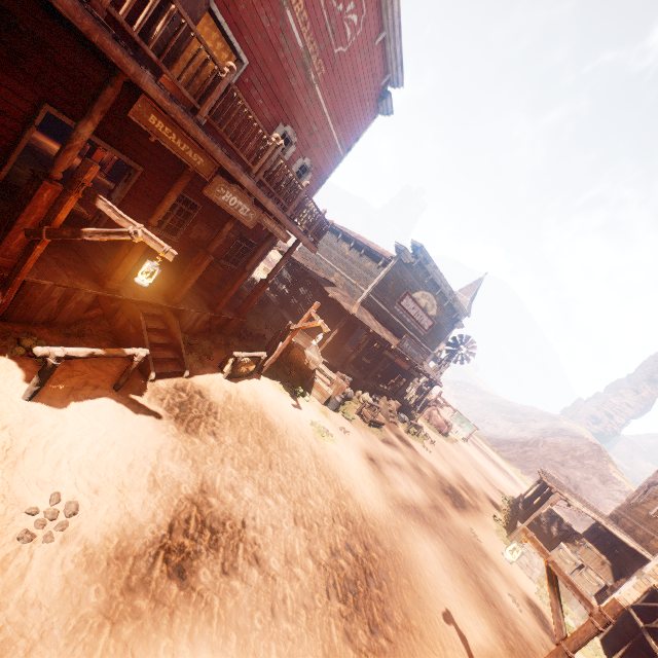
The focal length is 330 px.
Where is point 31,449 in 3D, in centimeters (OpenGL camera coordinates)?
(-398, -162, -440)

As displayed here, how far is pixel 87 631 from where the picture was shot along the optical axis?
3.35 meters

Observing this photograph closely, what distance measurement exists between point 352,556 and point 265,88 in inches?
505

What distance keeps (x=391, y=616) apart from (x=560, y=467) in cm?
6185

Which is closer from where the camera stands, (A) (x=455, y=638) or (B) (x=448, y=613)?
(A) (x=455, y=638)

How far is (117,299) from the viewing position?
7.75 meters

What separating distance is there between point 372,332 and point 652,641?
15006 millimetres

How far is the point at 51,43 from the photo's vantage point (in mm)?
6059

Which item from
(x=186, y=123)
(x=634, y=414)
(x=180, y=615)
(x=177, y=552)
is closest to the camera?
(x=180, y=615)

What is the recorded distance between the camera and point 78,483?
448cm

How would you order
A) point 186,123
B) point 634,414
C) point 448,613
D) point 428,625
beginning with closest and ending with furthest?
point 186,123, point 428,625, point 448,613, point 634,414

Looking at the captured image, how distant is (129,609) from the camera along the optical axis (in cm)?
373

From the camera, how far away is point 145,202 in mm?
9562

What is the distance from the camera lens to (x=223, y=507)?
588cm

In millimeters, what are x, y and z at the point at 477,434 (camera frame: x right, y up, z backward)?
(28463, -20190, -63031)

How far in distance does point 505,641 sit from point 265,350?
12089 mm

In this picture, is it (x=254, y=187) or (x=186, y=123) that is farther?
(x=254, y=187)

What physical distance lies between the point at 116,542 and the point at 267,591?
242 centimetres

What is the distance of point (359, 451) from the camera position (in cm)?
1261

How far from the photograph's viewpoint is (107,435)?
17.7ft

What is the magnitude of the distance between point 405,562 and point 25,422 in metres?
8.80

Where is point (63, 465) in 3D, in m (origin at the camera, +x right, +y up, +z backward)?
(-3.66, -1.87, -4.53)

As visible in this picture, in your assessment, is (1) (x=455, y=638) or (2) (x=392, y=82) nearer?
(1) (x=455, y=638)
